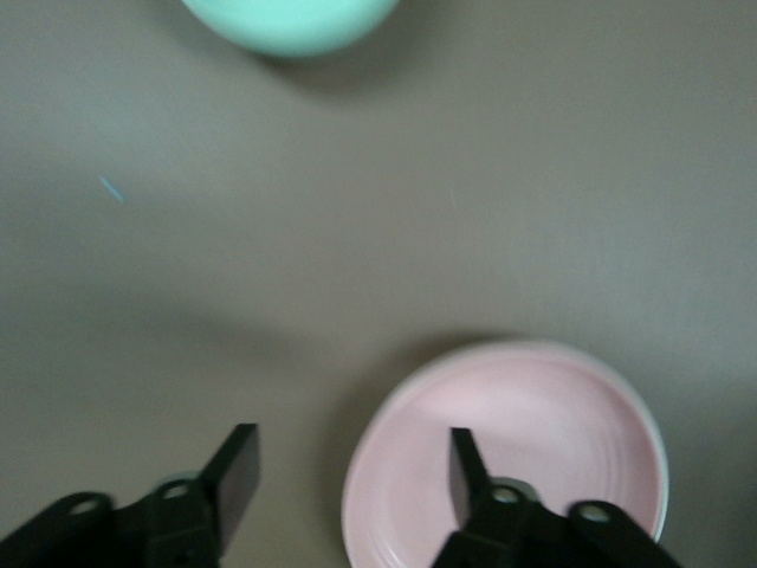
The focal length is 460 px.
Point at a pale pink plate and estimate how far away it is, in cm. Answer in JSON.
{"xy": [556, 420], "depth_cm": 27.9}
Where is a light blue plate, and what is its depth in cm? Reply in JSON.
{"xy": [285, 28], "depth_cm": 24.7}
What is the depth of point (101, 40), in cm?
26.5
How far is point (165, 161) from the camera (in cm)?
27.3
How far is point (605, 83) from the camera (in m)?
0.275
